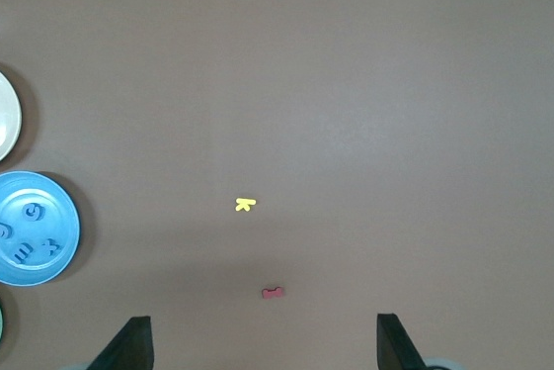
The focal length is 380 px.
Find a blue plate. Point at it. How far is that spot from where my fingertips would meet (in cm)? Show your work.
Where the fingertips would meet: pixel (264, 322), depth ≈ 16.4 cm
Blue plate: pixel (25, 218), depth ≈ 66.7 cm
Ahead = object depth − fingertip depth = 66.7 − 16.4 = 50.3 cm
Right of the fingertips ≈ -45.5 cm
Down from the fingertips ≈ 0.3 cm
Distance = √(ahead² + right² + down²) = √(50.3² + (-45.5)² + 0.3²) = 67.8 cm
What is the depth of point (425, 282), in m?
0.665
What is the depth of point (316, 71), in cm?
65.4
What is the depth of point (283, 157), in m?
0.661
